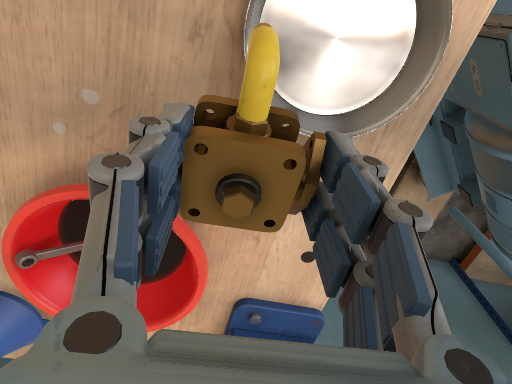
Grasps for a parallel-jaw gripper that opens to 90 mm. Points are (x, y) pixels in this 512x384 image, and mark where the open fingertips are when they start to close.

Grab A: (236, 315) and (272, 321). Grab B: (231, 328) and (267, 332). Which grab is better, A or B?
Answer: A

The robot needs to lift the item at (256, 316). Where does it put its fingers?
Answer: [[240, 317], [269, 315]]

